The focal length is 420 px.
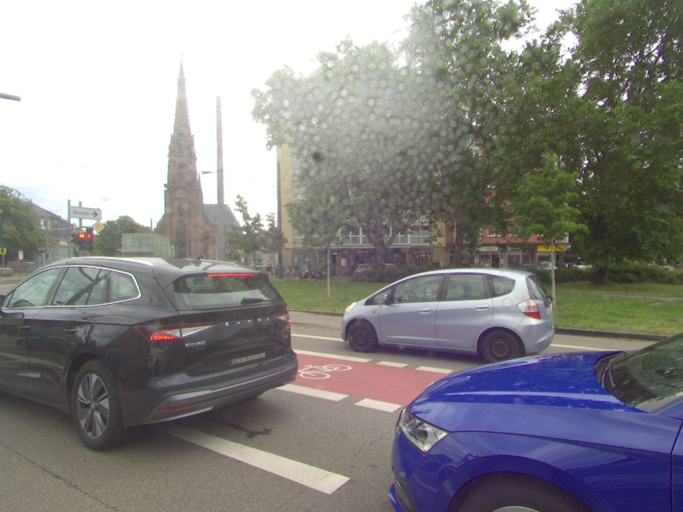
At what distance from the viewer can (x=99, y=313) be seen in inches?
148

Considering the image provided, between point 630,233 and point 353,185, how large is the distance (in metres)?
24.3

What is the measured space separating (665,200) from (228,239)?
85.9 ft

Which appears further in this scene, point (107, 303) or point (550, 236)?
point (550, 236)

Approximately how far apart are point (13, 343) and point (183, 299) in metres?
2.21

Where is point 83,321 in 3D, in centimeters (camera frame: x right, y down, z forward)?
(-225, 55, 383)

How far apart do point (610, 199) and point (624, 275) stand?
592cm

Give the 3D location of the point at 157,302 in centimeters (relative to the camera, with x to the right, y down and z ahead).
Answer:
(-151, 37, 358)

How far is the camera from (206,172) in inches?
916

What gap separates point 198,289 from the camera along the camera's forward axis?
12.5 feet

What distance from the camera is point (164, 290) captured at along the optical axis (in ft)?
11.8

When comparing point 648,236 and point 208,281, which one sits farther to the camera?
point 648,236

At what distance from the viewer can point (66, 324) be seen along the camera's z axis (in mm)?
3880

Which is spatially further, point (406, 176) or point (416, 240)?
point (416, 240)

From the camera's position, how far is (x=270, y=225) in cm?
3771

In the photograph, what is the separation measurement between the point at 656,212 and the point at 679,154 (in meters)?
5.09

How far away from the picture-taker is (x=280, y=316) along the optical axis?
4323 mm

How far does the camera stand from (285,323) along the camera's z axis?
431 centimetres

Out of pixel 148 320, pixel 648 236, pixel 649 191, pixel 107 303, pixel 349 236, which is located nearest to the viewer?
pixel 148 320

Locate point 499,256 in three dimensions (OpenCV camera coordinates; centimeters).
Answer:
(2072, 7, 5446)

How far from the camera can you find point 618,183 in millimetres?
20514

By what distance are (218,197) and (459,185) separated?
46.8 feet

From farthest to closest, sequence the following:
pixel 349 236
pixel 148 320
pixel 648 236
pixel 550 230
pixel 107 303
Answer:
pixel 349 236, pixel 648 236, pixel 550 230, pixel 107 303, pixel 148 320
